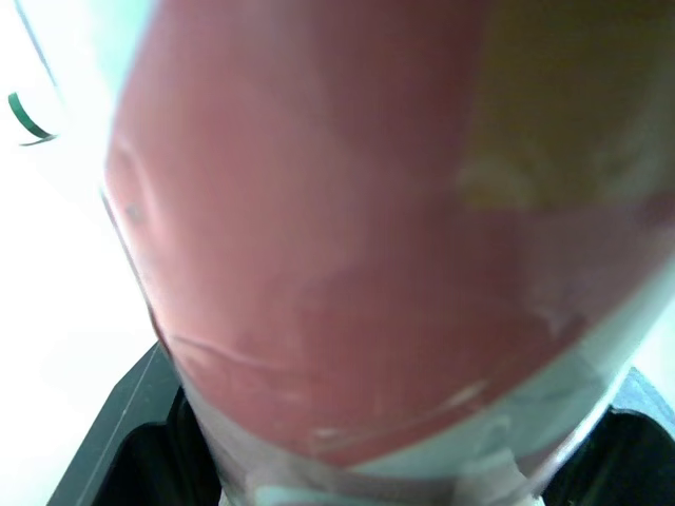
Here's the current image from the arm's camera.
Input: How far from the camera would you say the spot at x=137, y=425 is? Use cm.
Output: ~6.1 centimetres.
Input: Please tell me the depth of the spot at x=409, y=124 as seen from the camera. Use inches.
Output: ~1.9 inches.
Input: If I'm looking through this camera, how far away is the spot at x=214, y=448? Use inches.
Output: ~2.7 inches.
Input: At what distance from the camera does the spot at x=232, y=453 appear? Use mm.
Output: ~65 millimetres.
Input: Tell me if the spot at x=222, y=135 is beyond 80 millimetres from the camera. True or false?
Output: False.
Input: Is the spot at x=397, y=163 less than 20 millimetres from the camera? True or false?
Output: False.
